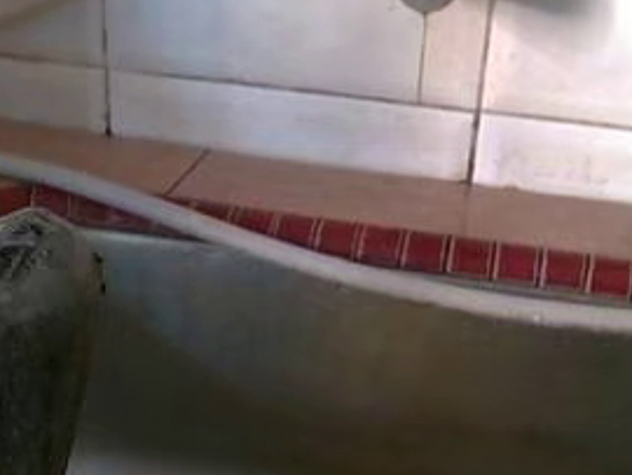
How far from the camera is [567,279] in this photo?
390 millimetres

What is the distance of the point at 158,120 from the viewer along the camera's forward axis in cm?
48.3

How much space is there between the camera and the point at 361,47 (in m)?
0.450

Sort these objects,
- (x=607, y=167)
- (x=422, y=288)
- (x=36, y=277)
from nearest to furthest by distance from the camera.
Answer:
(x=36, y=277)
(x=422, y=288)
(x=607, y=167)

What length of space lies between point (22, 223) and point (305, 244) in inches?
12.53

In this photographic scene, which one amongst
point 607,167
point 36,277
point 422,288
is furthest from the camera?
point 607,167

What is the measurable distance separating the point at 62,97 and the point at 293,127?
0.125 meters

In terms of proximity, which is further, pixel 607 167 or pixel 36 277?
pixel 607 167

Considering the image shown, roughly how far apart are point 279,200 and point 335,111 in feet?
0.194

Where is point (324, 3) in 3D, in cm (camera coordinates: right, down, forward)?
(0.3, -11.2, 44.5)

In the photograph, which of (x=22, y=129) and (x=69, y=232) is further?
(x=22, y=129)

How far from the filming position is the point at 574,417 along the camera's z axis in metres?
0.400

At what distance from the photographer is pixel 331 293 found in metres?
0.402

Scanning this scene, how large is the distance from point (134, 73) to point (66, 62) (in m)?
0.037

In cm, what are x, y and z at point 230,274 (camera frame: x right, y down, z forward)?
(-3.8, 1.6, 40.8)

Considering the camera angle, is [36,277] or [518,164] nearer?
[36,277]

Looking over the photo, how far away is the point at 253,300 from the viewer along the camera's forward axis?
41.2 cm

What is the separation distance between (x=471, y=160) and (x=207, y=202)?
0.135 metres

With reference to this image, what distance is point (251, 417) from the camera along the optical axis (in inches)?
17.30

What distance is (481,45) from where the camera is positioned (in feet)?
1.445

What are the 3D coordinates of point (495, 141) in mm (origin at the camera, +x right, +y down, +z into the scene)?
(87, -47, 456)

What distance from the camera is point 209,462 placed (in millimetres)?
449

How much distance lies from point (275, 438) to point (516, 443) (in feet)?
0.367
